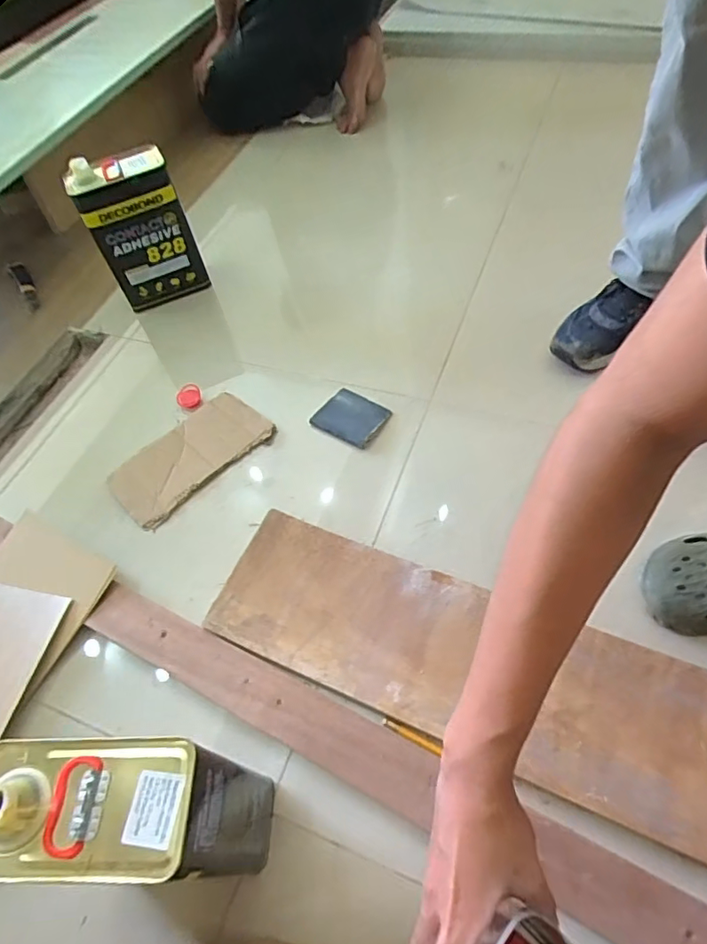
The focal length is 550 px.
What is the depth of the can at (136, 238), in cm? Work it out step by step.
Opposite edges: (81, 156), (140, 312)
Physical span ≈ 31.9 cm
Apparent span = √((140 - 81)² + (312 - 156)²) = 167 px
Depth = focal length · physical span / apparent span = 550 · 31.9 / 167 = 105.1 cm
